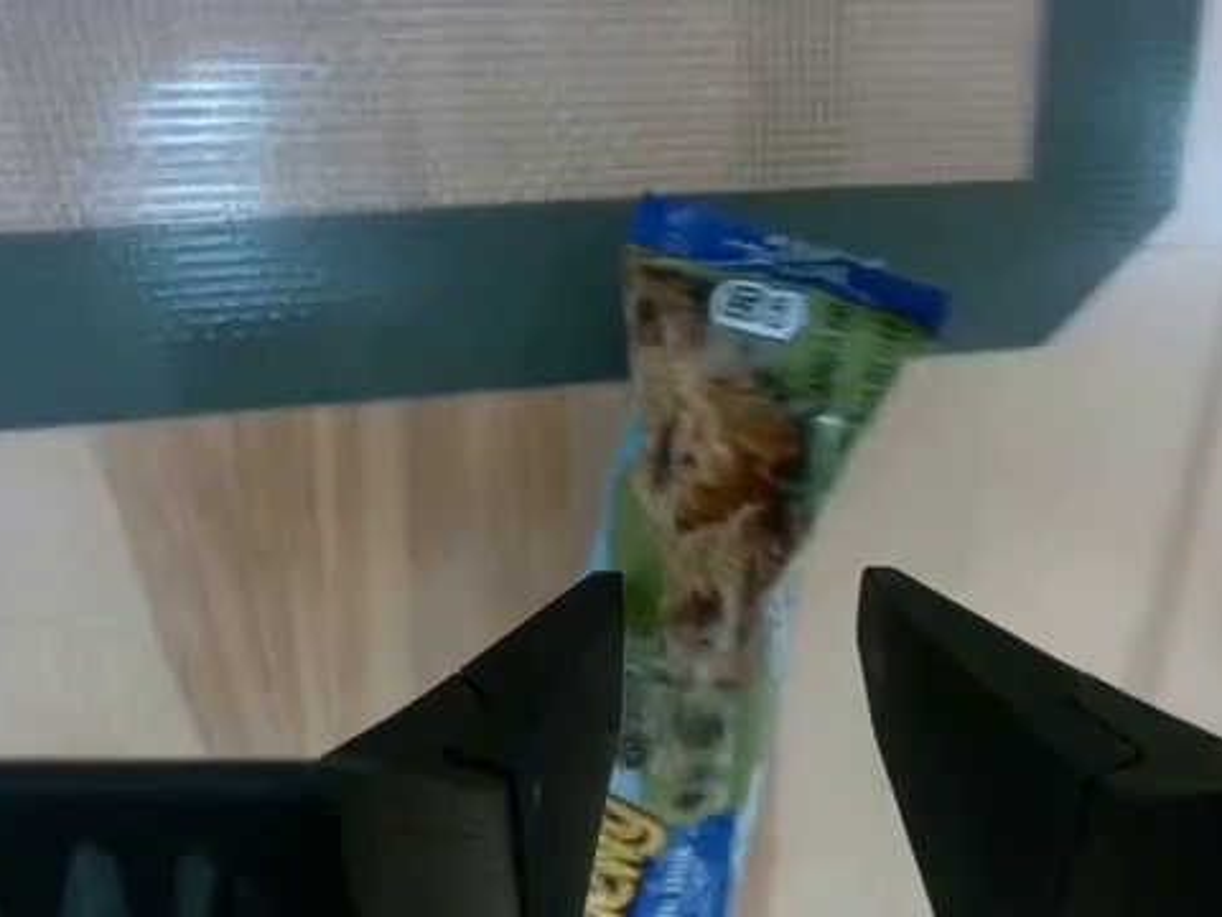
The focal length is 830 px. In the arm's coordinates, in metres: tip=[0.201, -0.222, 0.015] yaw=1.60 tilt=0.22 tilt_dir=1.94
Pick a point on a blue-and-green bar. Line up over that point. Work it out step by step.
Blue-and-green bar: pixel (731, 485)
Where the gripper would land: (742, 598)
Error right in the image: about -0.002 m
Error up in the image: about 0.016 m
Image right, in the arm's axes = (cos(yaw), sin(yaw)) = (cos(1.60), sin(1.60)) = (-0.029, 1.000)
Image up, in the arm's axes = (-sin(yaw), cos(yaw)) = (-1.000, -0.029)
Move = error right * image right + error up * image up = -0.002 * (-0.029, 1.000) + 0.016 * (-1.000, -0.029) = (-0.016, -0.002) m
Target = tip + move = (0.201, -0.222) + (-0.016, -0.002) = (0.185, -0.224) m
Length of the move = sqrt((-0.016)^2 + (-0.002)^2) = 0.016 m
Lined up already (within 0.02 m)? 0.016 < 0.02, so yes
